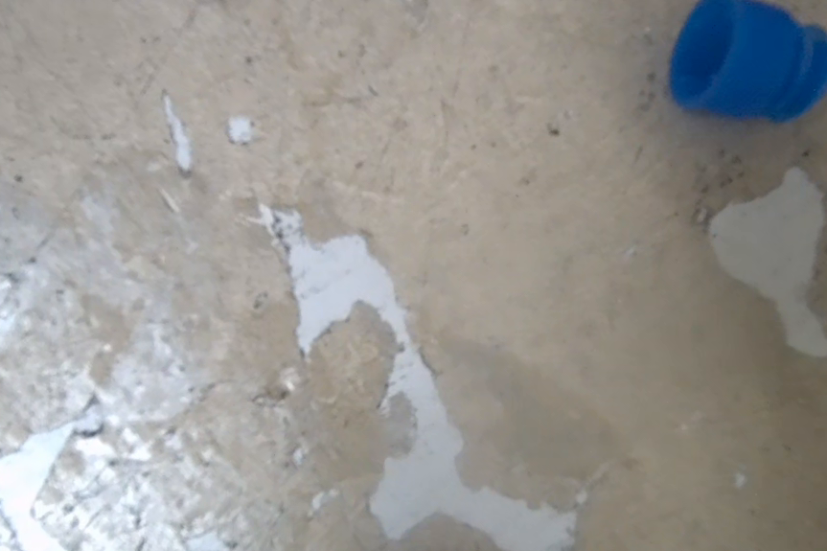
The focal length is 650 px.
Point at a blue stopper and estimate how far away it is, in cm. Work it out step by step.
Pixel: (750, 61)
Edges: (678, 37), (826, 90)
Span in the image = √((826 - 678)² + (90 - 37)²) = 157 px
Physical span ≈ 2.3 cm
Distance from the camera = focal length · physical span / span in the image = 650 · 2.3 / 157 = 9.5 cm
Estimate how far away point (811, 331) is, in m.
0.109
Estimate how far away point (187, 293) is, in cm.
9.9
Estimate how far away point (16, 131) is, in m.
0.097
